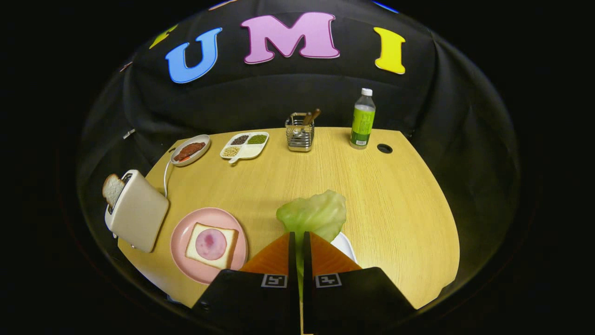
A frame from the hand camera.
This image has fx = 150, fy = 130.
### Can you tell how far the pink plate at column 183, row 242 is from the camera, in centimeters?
23.2

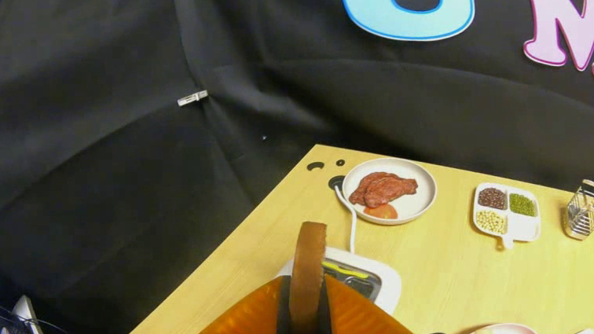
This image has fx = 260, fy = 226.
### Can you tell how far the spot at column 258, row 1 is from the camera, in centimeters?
56.1

